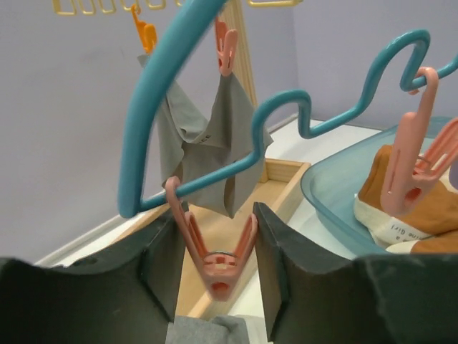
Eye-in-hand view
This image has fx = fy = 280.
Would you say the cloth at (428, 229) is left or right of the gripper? right
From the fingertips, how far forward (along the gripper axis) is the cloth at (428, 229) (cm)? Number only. 8.2
